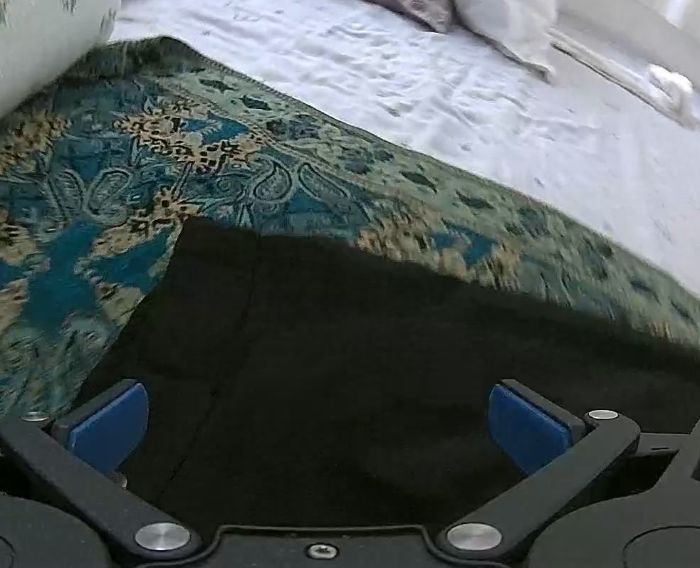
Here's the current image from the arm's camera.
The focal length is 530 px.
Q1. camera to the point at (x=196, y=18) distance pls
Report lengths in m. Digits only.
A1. 0.59

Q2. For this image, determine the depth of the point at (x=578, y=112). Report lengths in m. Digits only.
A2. 0.72

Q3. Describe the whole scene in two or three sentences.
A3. A black cloth lies on a teal and tan textile decorated with paisley and floral shapes, next to a rumpled white sheet. Pale, pillow-like items sit near the top edge. The open jaws of a dark gripper with blue pads reach in from the bottom.

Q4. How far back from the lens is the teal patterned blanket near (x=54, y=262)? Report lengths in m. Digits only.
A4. 0.28

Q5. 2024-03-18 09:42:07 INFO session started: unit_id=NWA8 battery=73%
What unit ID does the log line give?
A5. The unit ID is NWA8.

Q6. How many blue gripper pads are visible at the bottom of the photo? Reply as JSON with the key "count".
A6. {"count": 2}

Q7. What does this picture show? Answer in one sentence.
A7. A gripper is held over a piece of black fabric lying on a teal patterned cloth, with a white sheet beyond it.

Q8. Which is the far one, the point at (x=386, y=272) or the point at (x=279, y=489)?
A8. point at (x=386, y=272)

